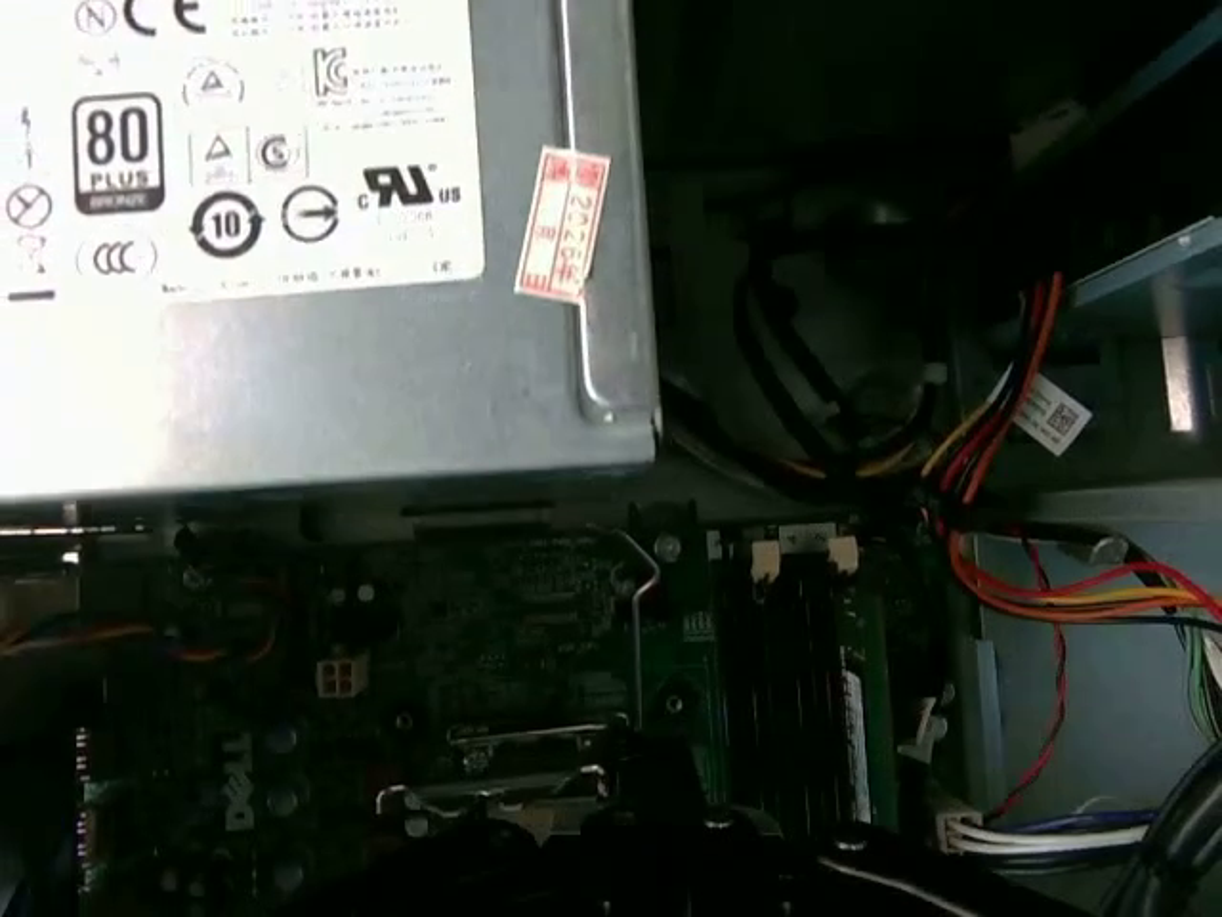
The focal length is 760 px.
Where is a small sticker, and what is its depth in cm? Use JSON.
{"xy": [569, 186], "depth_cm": 7.4}
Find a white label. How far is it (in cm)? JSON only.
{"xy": [201, 148], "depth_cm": 7.4}
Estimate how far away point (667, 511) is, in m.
0.219
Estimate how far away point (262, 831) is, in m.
0.205
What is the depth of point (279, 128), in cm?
7.4
